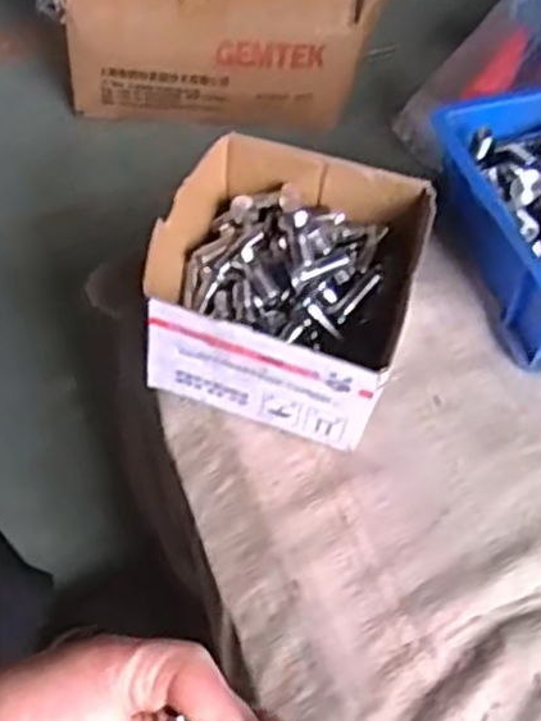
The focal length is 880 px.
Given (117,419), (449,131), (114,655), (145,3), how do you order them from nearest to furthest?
(114,655) < (449,131) < (117,419) < (145,3)

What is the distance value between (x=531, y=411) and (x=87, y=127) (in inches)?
30.91

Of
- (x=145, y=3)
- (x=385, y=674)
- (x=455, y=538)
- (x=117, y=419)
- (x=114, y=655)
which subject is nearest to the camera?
(x=114, y=655)

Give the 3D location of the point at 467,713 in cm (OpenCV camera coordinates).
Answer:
(9.0, 16.5, 43.9)

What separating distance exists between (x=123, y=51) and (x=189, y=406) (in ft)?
2.19

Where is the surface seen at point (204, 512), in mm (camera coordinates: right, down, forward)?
(-38, 84, 498)

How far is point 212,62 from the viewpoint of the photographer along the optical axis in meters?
1.04

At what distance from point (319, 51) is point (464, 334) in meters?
0.59

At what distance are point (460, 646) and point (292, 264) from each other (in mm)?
217

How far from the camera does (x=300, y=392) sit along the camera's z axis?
0.48m

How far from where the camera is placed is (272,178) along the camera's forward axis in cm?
54.9

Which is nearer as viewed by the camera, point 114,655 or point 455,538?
point 114,655

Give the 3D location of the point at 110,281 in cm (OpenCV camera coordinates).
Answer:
(-11.9, -5.9, 64.2)

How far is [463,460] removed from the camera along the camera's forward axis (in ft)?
1.70

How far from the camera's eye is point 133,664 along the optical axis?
27.5 centimetres

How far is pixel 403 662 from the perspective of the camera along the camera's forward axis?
0.45 metres

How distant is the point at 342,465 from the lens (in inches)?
20.00

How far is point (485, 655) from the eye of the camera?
18.04 inches

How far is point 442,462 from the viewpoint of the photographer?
51.6 cm

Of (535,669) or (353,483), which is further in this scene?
(353,483)

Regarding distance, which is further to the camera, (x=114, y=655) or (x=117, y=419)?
(x=117, y=419)

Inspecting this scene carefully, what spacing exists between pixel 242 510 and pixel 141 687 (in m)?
0.22

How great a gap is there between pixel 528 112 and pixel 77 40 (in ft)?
2.14
